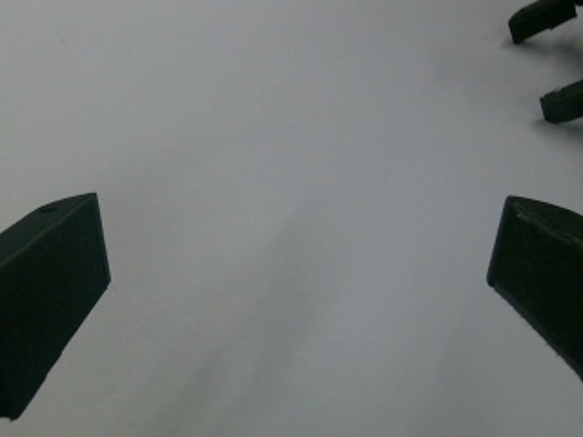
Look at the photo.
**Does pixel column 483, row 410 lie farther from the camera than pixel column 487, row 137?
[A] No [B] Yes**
[A] No

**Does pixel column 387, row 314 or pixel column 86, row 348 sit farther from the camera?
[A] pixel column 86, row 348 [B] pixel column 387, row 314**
[B] pixel column 387, row 314

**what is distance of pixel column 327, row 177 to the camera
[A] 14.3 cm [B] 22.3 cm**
[B] 22.3 cm

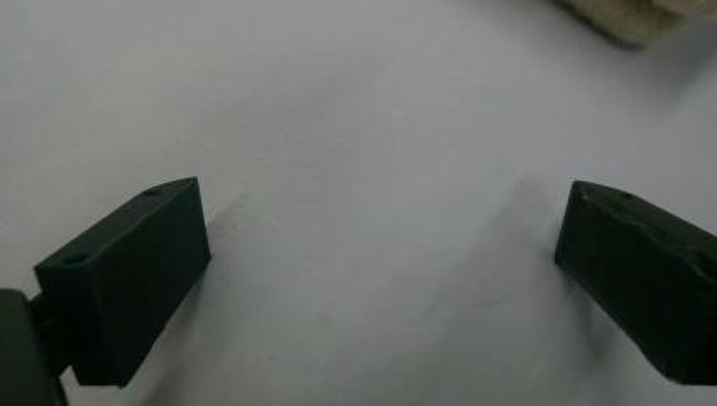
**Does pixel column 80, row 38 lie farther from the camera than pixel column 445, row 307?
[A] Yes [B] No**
[A] Yes

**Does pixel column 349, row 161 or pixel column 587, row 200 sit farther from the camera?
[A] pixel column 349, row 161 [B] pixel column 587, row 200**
[A] pixel column 349, row 161

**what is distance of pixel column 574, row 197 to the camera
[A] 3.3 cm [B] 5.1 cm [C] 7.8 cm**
[C] 7.8 cm

